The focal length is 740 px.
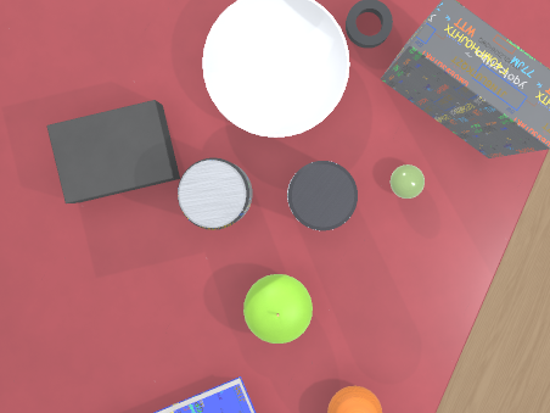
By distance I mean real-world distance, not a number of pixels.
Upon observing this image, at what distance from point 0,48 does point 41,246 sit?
0.792ft

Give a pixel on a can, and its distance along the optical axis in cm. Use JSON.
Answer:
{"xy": [323, 195], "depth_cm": 78.1}

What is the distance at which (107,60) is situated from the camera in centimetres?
89.0

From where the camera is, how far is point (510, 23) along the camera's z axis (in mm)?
884

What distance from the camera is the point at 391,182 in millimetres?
866

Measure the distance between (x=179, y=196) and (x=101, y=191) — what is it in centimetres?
10.7

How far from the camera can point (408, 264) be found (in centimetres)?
89.2

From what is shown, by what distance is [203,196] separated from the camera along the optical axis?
2.577 ft

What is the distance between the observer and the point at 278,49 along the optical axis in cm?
88.4

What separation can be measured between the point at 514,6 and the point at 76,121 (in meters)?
0.53

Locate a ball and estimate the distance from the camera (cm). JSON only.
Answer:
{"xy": [407, 182], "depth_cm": 85.0}

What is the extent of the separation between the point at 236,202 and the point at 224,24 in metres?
0.22

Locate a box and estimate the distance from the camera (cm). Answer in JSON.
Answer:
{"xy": [113, 151], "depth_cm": 83.6}

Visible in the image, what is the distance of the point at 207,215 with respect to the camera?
30.93 inches

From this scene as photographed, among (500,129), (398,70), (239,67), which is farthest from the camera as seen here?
(239,67)

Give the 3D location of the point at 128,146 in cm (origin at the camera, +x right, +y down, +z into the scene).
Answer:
(-16.4, -6.7, 83.6)

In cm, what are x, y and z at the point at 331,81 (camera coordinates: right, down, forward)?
(6.6, -14.6, 86.8)

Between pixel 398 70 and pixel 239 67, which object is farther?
pixel 239 67

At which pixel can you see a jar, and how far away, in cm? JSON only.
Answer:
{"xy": [214, 194], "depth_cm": 78.5}

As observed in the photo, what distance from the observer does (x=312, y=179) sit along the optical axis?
78.1cm
